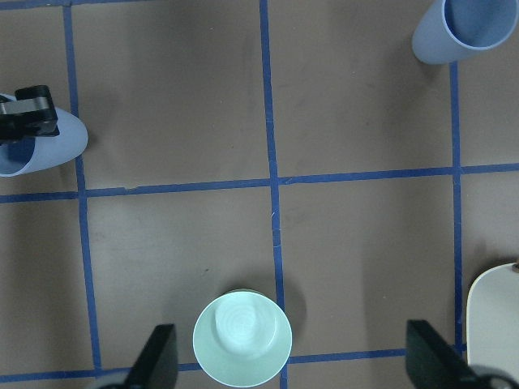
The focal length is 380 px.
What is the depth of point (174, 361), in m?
0.145
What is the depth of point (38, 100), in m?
0.298
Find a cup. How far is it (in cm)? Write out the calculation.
Position in the image: (242, 334)
Opposite edges: (208, 305), (277, 374)
Span in pixels = sqrt((277 - 208)**2 + (374 - 305)**2) = 98 px
Actual span ~ 11.8 cm
Distance = focal length * actual span / span in pixels = 380 * 11.8 / 98 = 45.8 cm
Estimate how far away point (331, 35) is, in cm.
47.2
